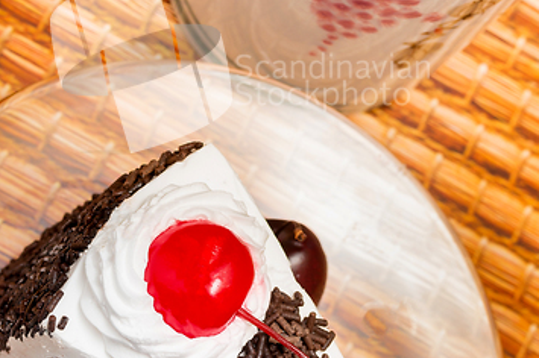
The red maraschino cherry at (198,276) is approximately 2 cm in width.
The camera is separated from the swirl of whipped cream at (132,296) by 24 cm.
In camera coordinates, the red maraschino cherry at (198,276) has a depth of 23 cm.
